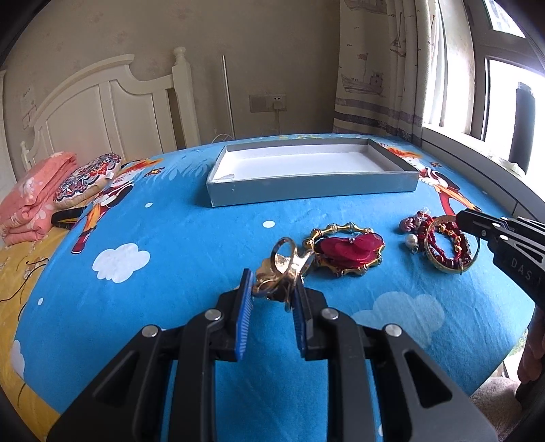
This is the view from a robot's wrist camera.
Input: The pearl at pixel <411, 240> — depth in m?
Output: Its depth is about 0.169 metres.
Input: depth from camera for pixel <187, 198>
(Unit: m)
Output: Its depth is about 0.277 metres.
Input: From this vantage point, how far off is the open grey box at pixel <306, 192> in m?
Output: The depth is 0.248 metres.
